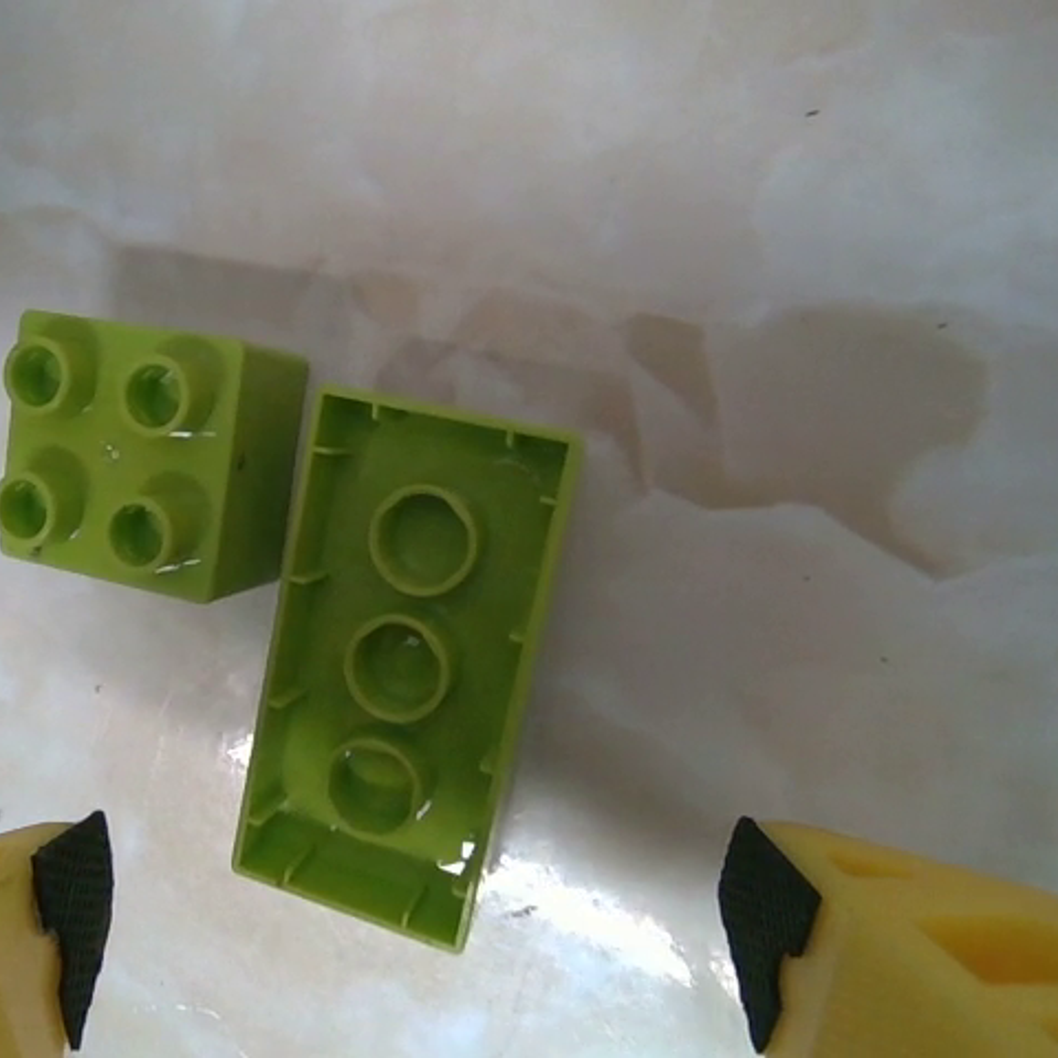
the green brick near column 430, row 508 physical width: 3 cm
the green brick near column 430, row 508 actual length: 6 cm
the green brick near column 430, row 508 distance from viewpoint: 10 cm
